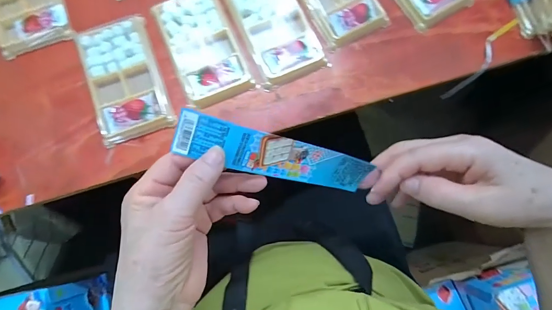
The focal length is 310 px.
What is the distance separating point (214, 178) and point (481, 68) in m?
0.331

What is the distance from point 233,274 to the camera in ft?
1.127

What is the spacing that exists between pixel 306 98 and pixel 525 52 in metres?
0.263

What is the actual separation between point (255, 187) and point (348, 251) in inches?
5.58

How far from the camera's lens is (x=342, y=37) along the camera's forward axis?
14.25 inches

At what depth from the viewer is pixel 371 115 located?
0.990 metres

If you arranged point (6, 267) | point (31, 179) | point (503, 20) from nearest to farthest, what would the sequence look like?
point (31, 179) < point (503, 20) < point (6, 267)

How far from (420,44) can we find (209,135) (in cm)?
28.1

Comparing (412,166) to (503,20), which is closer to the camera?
(412,166)

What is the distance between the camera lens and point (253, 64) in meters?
0.349

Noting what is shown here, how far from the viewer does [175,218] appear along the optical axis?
20.7 cm

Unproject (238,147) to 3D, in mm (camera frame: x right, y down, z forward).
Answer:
(-29, -5, 236)

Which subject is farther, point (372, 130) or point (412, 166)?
point (372, 130)

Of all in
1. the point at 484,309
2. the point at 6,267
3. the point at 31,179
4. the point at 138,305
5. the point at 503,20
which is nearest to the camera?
the point at 138,305

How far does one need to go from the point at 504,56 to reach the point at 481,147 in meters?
0.203

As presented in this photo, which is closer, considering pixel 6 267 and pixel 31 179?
pixel 31 179

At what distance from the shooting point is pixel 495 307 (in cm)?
57.6

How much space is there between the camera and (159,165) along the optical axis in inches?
9.24

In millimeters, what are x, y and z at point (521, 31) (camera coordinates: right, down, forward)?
(289, -145, 373)

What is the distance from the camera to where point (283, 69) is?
34.3 centimetres

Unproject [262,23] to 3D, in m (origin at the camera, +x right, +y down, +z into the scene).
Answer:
(-0.016, -0.153, 0.360)

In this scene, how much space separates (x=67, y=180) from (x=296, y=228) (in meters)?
0.275

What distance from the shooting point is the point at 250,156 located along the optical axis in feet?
0.794
